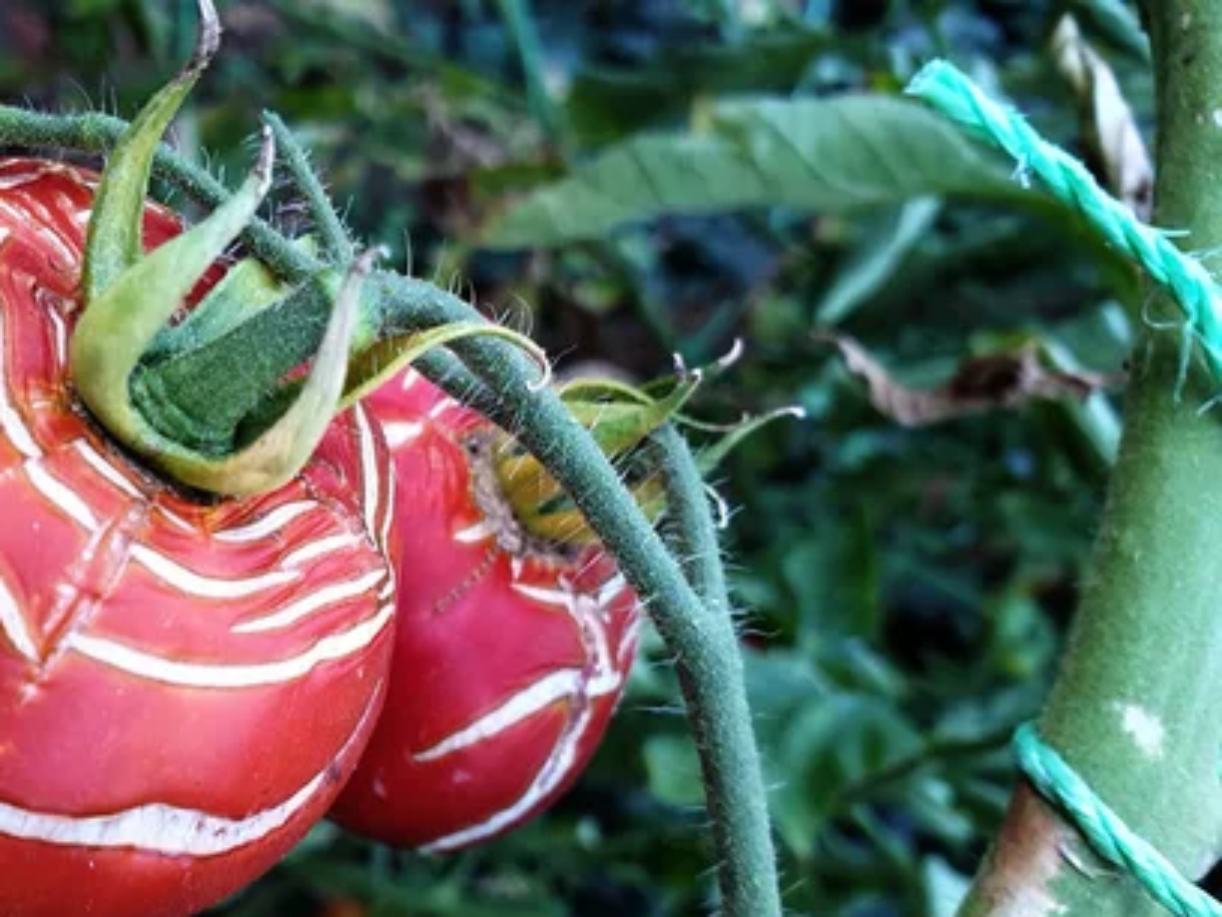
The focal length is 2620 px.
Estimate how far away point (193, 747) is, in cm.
23.3
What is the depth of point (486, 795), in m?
0.292
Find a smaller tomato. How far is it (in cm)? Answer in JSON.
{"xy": [480, 642], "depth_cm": 28.5}
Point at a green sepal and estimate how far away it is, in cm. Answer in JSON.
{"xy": [148, 316], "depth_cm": 22.7}
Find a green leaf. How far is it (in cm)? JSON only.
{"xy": [759, 169], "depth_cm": 41.0}
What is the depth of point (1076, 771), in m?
0.283
